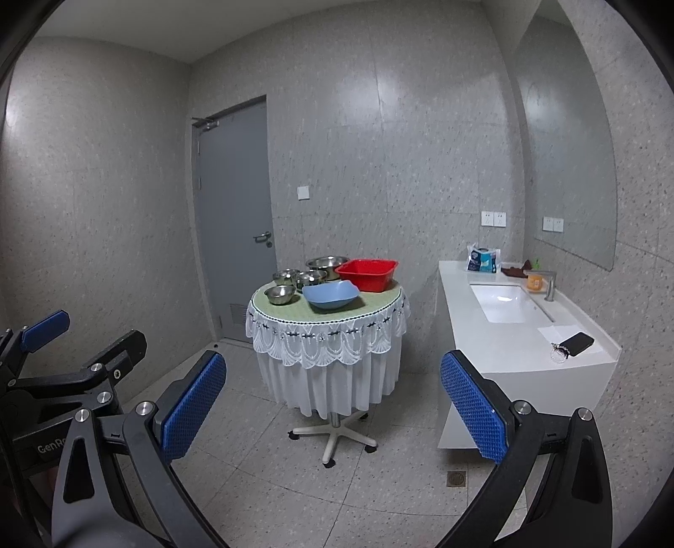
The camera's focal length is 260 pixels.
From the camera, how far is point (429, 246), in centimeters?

152.5 cm.

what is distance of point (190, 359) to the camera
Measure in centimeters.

202.0 cm.

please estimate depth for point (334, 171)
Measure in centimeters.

158.1 cm.

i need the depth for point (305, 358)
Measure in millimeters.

754 mm.

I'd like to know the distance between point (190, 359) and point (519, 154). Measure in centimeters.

296.7 cm.

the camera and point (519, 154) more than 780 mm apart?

Yes.

